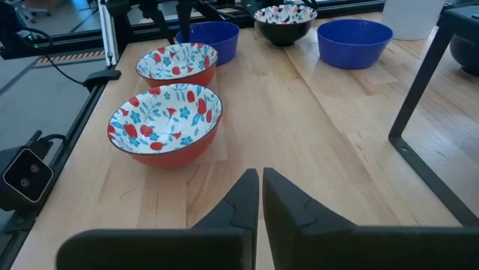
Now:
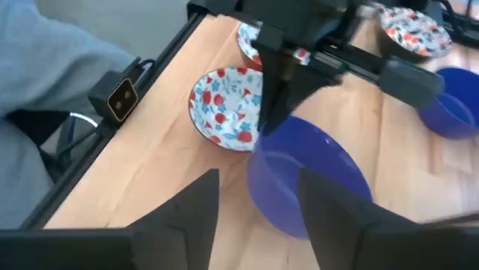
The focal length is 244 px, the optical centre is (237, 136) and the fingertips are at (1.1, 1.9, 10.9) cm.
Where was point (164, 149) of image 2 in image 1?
[106, 203]
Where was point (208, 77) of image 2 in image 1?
[122, 110]
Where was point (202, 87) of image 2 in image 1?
[120, 121]
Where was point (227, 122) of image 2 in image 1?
[166, 145]
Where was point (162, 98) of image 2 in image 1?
[84, 162]
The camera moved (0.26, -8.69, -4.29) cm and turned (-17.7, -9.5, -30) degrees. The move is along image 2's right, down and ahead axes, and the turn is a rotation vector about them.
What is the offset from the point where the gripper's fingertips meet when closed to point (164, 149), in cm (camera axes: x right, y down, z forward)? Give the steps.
Same point in image 1: (106, 203)
Lens distortion: small
With the camera's turn undone = (106, 203) rotated by (17.7, 9.5, 30) degrees = (157, 68)
Parallax in y = 68 - 149 = -81 px
Pixels from centre = 68 - 136 = -68 px
Depth = (focal length × move down - pixels from centre × move ahead) / parallax = (244 × (-8.69) - (-68) × (-4.29)) / (-81) = (-2120.36 - 291.72) / (-81) = -2412.08 / (-81) = 29.8 cm
Right of the camera = (x - centre x) × depth / focal length = (164 - 237) × 29.8 / 244 = -8.9 cm
Down from the camera = (y - centre y) × depth / focal length = (149 - 136) × 29.8 / 244 = 1.6 cm
From the fingertips = (right, down, depth) - fingertips = (-8.9, 1.6, 29.8) - (1.1, 1.9, 10.9) = (-10.0, -0.3, 18.9) cm
Between the fingers? no
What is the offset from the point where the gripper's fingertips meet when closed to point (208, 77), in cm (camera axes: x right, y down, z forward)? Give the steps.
Same point in image 1: (122, 110)
Lens distortion: small
With the camera's turn undone = (122, 110) rotated by (17.7, 9.5, 30) degrees = (206, -13)
Parallax in y = -13 - 77 = -90 px
Pixels from centre = -13 - 136 = -149 px
Depth = (focal length × move down - pixels from centre × move ahead) / parallax = (244 × (-8.69) - (-149) × (-4.29)) / (-90) = (-2120.36 - 639.21) / (-90) = -2759.57 / (-90) = 30.7 cm
Right of the camera = (x - centre x) × depth / focal length = (208 - 237) × 30.7 / 244 = -3.6 cm
Down from the camera = (y - centre y) × depth / focal length = (77 - 136) × 30.7 / 244 = -7.4 cm
From the fingertips = (right, down, depth) - fingertips = (-3.6, -7.4, 30.7) - (1.1, 1.9, 10.9) = (-4.7, -9.3, 19.8) cm
Between the fingers? no
